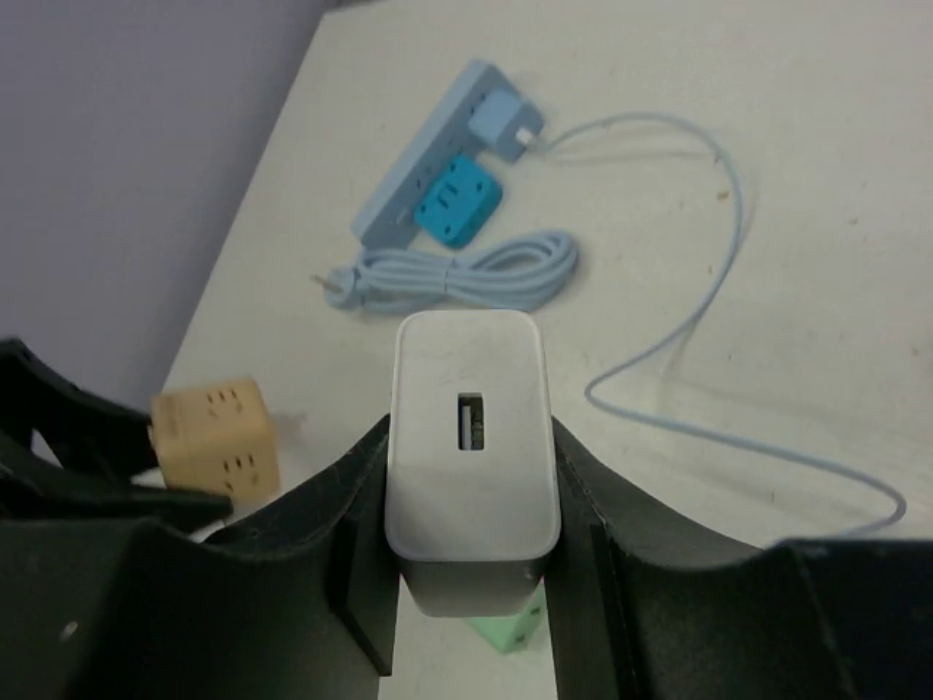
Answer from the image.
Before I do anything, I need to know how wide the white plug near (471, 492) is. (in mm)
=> 32 millimeters
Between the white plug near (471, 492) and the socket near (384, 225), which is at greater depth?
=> The socket
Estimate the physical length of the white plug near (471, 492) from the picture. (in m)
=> 0.069 meters
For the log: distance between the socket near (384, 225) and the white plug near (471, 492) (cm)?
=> 39.0 centimeters
